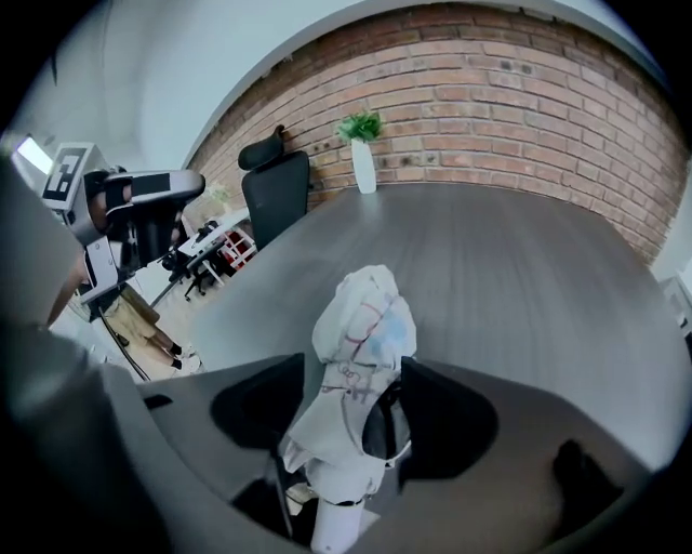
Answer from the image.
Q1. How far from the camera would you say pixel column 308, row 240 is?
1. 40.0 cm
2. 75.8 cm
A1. 1.

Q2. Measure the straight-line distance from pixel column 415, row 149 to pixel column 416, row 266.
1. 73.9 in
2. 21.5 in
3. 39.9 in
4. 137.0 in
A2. 2.

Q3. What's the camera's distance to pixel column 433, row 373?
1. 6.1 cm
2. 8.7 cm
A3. 1.

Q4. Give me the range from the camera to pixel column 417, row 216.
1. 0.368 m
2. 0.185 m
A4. 1.

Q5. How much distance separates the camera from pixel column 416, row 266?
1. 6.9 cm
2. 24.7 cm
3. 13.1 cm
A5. 2.

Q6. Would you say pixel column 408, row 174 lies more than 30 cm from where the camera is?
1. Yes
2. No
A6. 1.

